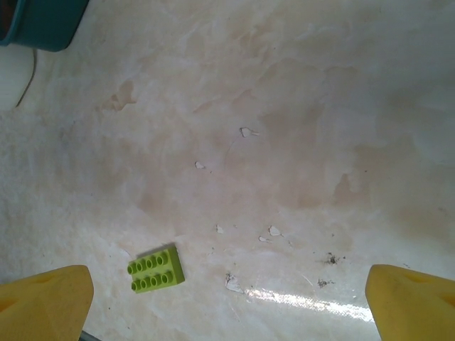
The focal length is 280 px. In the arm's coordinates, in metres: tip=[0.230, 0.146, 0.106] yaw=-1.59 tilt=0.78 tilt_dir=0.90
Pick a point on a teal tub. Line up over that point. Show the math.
Teal tub: pixel (43, 24)
Where the gripper would land: (326, 230)
Error right in the picture ≈ -0.308 m
Error up in the picture ≈ 0.207 m
Picture right, in the arm's axes = (cos(yaw), sin(yaw)) = (cos(-1.59), sin(-1.59)) = (-0.019, -1.000)
Picture up, in the arm's axes = (-sin(yaw), cos(yaw)) = (1.000, -0.019)
Move = error right * picture right + error up * picture up = -0.308 * (-0.019, -1.000) + 0.207 * (1.000, -0.019) = (0.213, 0.304) m
Goal = tip + move = (0.230, 0.146) + (0.213, 0.304) = (0.443, 0.450) m
Distance to move = sqrt(0.213^2 + 0.304^2) = 0.371 m
Lined up before the move (within 0.02 m)? 0.371 >= 0.02, so no
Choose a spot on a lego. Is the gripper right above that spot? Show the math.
Lego: pixel (155, 268)
Where the gripper would land: (326, 230)
Error right in the picture ≈ -0.150 m
Error up in the picture ≈ -0.052 m
Picture right, in the arm's axes = (cos(yaw), sin(yaw)) = (cos(-1.59), sin(-1.59)) = (-0.019, -1.000)
Picture up, in the arm's axes = (-sin(yaw), cos(yaw)) = (1.000, -0.019)
Move = error right * picture right + error up * picture up = -0.150 * (-0.019, -1.000) + (-0.052) * (1.000, -0.019) = (-0.049, 0.151) m
Goal = tip + move = (0.230, 0.146) + (-0.049, 0.151) = (0.181, 0.297) m
Distance to move = sqrt((-0.049)^2 + 0.151^2) = 0.159 m
Lined up (within 0.02 m)? 0.159 >= 0.02, so no
